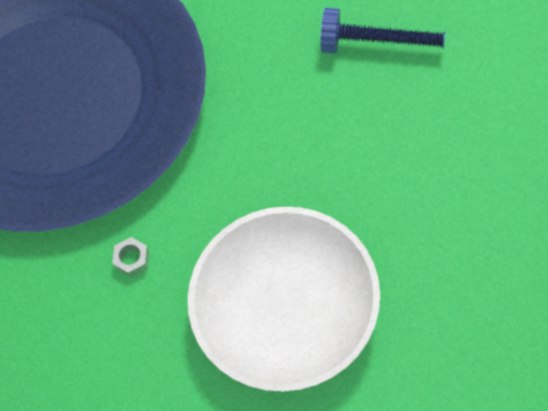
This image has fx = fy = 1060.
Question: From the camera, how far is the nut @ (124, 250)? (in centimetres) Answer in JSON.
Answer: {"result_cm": 54}

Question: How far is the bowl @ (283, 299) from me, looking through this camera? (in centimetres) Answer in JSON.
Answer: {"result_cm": 52}

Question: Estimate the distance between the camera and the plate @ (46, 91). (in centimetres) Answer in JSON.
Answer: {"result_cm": 57}

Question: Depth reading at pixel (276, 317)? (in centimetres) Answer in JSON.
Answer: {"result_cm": 52}

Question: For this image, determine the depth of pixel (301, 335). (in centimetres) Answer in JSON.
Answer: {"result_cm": 51}

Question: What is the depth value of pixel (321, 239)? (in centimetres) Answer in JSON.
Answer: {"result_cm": 52}

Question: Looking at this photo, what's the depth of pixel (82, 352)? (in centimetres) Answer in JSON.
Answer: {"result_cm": 52}

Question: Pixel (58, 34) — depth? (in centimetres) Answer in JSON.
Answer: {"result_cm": 59}

